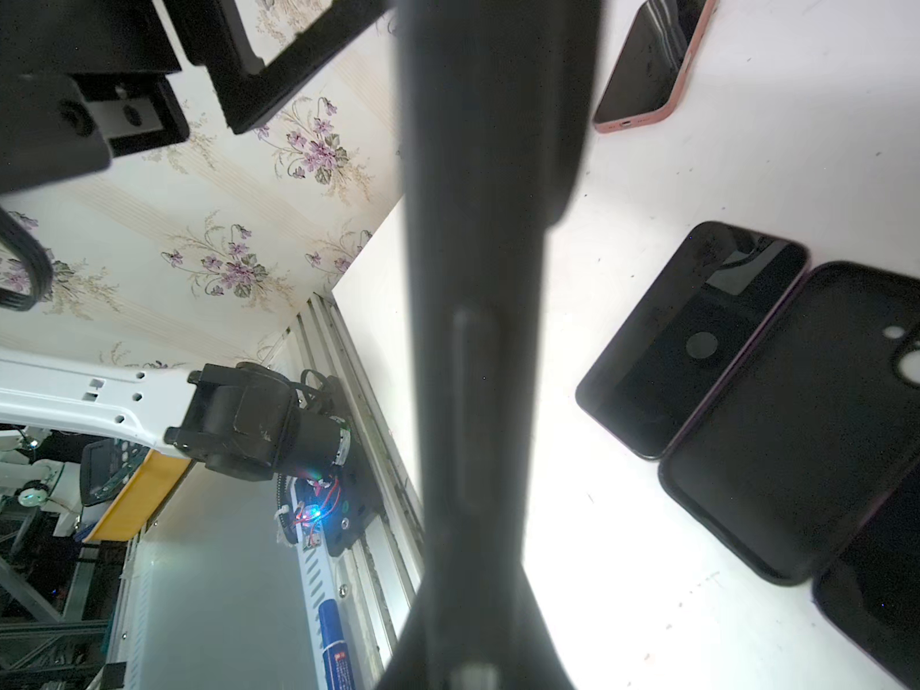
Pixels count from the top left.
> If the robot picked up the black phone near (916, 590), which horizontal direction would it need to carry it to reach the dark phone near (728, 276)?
Left.
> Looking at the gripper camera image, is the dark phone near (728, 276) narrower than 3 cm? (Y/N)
N.
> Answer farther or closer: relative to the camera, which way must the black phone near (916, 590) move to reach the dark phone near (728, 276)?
Farther.
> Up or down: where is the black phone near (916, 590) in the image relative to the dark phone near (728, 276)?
Down.
